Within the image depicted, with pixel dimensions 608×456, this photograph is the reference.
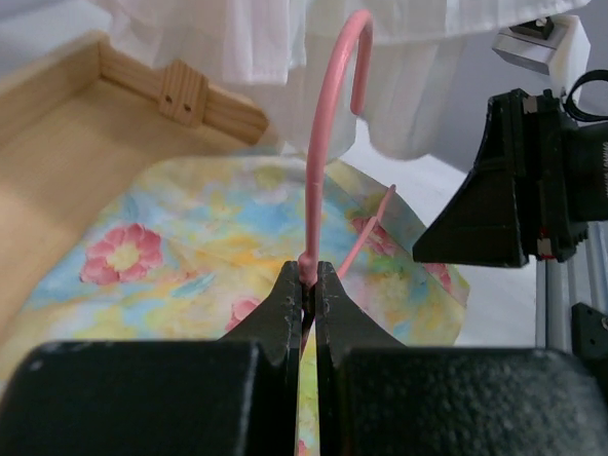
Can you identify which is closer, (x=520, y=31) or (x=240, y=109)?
(x=520, y=31)

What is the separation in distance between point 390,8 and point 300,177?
0.14 m

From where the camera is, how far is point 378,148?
29.8 centimetres

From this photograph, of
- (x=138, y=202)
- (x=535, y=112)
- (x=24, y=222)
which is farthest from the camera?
(x=24, y=222)

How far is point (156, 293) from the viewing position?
0.793 ft

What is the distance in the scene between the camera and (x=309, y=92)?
0.28 m

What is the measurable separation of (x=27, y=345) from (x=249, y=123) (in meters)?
0.31

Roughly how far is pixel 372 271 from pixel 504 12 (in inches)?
7.55

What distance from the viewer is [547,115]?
21.0cm

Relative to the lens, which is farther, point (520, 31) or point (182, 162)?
point (182, 162)

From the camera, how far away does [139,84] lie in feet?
1.45

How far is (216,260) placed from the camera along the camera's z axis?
0.27 metres

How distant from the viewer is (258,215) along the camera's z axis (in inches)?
11.69

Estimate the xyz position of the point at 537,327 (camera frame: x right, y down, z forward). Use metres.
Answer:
(0.248, 0.105, 0.416)

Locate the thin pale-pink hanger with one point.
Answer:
[328,131]

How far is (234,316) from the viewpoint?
262mm

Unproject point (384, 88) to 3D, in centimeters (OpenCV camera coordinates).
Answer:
(5.5, -9.4, 26.8)

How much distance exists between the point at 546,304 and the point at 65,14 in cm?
68.9
